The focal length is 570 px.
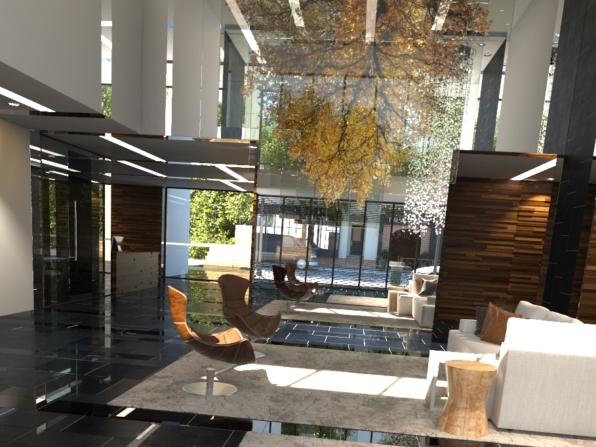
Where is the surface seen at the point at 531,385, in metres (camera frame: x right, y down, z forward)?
(1.77, 1.20, 4.14)

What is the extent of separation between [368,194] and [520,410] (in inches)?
160

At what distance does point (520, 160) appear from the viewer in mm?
9076

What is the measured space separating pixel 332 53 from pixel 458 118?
1.79m

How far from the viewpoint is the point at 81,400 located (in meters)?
4.30

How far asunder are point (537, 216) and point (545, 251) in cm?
285

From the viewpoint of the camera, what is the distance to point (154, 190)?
1808 centimetres

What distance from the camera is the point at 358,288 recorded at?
28.2 ft

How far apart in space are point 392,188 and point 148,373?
473 cm

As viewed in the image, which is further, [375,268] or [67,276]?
[67,276]

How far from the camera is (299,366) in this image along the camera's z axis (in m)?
6.09

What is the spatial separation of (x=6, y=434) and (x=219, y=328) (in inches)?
201

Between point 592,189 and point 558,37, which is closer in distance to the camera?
point 592,189

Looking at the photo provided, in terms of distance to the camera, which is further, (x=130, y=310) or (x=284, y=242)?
(x=130, y=310)

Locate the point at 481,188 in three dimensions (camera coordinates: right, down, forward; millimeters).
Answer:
(3524, -634, 11339)

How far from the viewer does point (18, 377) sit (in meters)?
4.88

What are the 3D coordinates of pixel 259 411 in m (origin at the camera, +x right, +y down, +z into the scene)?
(-0.31, 1.47, 4.28)

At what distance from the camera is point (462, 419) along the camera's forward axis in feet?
13.2

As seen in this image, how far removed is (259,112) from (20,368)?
4.43 metres

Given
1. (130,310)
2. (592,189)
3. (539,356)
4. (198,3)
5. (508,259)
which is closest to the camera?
(539,356)

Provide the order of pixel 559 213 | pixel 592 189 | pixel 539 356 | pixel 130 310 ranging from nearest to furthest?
pixel 539 356 → pixel 592 189 → pixel 559 213 → pixel 130 310

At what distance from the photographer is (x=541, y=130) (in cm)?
842

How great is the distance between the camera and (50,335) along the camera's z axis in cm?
700
